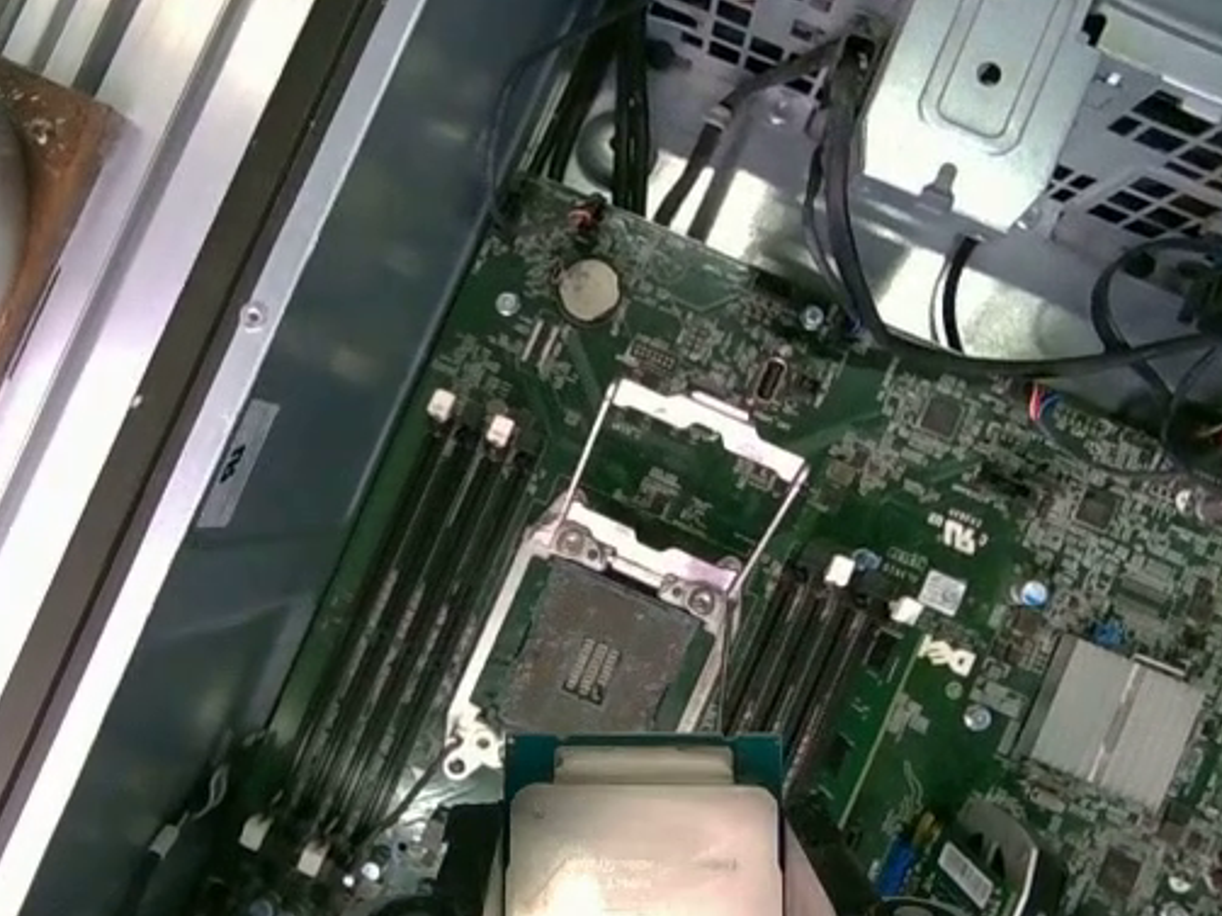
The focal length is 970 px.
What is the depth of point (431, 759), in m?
0.315
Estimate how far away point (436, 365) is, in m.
0.321
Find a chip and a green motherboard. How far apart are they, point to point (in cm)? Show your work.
Chip: at (606, 649), depth ≈ 31.3 cm
Green motherboard: at (972, 625), depth ≈ 31.2 cm
Gap in the image plane ≈ 12.0 cm
Depth gap = 31.3 − 31.2 = 0.1 cm
Total distance = √(gap in the image plane² + depth gap²) = √(12.0² + 0.1²) = 12.0 cm
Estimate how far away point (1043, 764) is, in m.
0.306
